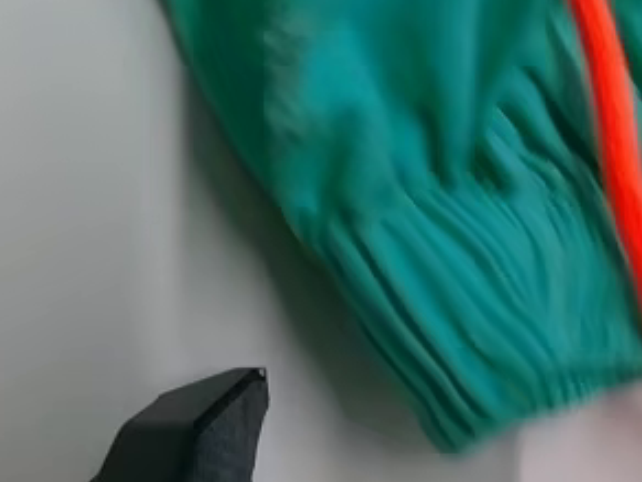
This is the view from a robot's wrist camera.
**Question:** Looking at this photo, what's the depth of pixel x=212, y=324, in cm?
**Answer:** Roughly 10.3 cm from the viewpoint.

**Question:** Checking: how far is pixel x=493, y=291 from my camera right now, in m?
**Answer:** The depth is 0.104 m.

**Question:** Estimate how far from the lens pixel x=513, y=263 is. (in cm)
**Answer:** Roughly 10.6 cm from the viewpoint.

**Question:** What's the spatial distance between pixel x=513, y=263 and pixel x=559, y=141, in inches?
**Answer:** Looks like 0.8 in.

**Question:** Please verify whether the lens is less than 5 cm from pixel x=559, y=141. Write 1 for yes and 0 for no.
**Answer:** 0

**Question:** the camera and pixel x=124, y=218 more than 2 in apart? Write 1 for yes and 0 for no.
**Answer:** 1

